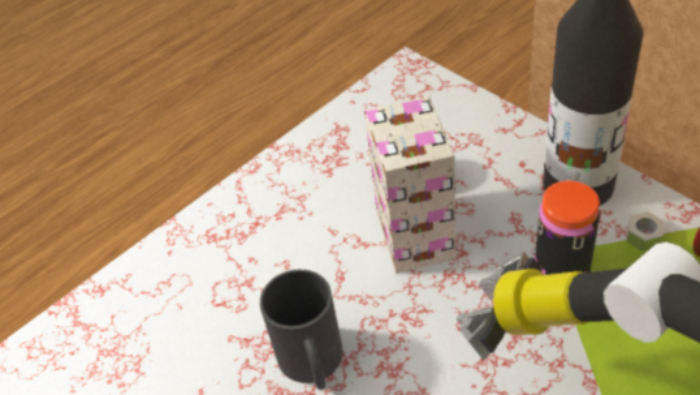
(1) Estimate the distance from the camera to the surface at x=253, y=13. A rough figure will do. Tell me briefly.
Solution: Roughly 2524mm from the viewpoint.
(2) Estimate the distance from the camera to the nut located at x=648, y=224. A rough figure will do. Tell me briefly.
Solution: Roughly 981mm from the viewpoint.
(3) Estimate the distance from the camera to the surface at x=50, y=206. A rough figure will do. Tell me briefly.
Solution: Roughly 2084mm from the viewpoint.
